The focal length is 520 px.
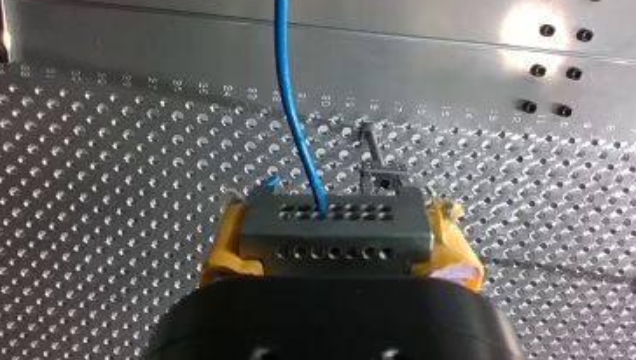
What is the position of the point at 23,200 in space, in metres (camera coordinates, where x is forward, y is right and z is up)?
(0.467, -0.257, -0.018)

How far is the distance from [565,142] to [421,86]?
134 mm

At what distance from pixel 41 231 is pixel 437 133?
361 mm

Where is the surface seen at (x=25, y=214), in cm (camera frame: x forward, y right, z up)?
(47.2, -25.8, -3.0)

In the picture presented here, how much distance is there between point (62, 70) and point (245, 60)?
0.480 feet

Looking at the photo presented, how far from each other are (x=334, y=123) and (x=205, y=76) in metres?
0.11

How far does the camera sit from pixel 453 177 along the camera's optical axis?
1.488ft

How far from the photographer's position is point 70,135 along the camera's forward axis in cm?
44.6

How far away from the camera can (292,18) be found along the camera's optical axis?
16.10 inches

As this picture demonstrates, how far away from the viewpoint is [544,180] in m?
0.45

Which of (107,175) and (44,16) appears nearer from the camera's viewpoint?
(44,16)

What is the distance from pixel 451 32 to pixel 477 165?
0.377ft

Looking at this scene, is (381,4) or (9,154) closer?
(381,4)

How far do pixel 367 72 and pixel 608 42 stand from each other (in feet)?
0.63

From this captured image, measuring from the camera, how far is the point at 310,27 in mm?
413

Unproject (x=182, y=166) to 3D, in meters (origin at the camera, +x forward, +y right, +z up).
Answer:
(0.454, -0.116, 0.011)

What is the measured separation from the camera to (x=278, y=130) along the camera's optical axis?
441 millimetres

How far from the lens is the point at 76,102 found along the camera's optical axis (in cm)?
43.6

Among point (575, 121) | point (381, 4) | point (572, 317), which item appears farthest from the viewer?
point (572, 317)

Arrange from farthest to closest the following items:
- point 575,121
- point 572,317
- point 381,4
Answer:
point 572,317
point 575,121
point 381,4

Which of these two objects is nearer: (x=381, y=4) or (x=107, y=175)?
(x=381, y=4)

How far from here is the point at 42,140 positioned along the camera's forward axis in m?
0.45

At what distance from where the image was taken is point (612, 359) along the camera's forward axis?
1.708ft
